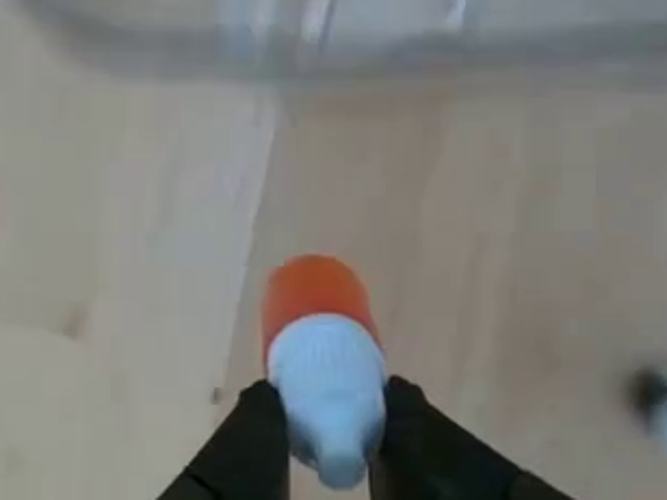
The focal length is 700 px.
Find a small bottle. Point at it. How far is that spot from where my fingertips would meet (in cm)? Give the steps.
Where the fingertips would meet: pixel (319, 404), depth ≈ 11.0 cm
Small bottle: pixel (323, 353), depth ≈ 10.3 cm
Forward = object depth - fingertip depth = 10.3 - 11.0 = -0.7 cm
Right of the fingertips ≈ 0.0 cm
Down from the fingertips ≈ -0.9 cm
Straight-line distance = sqrt(forward^2 + right^2 + down^2) = sqrt((-0.7)^2 + 0.0^2 + (-0.9)^2) = 1.1 cm
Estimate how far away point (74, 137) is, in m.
0.216
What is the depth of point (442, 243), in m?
0.197
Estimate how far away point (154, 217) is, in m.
0.213
